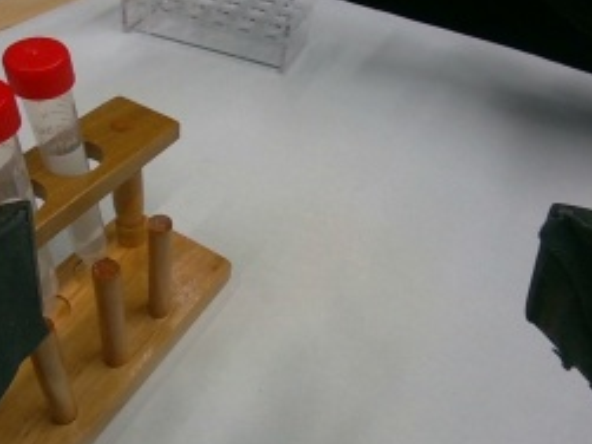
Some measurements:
- Which is further off, the wooden rack at (130, 133) or the red screw cap at (36, 55)?
A) the red screw cap
B) the wooden rack
- B) the wooden rack
- Before I do anything, I need to know how wide the red screw cap at (36, 55) is.
- 0.8 inches.
- how far away is the red screw cap at (36, 55) from the wooden rack at (130, 133)
A) 4.4 inches
B) 2.3 inches
C) 0.6 inches
D) 1.2 inches
- B) 2.3 inches
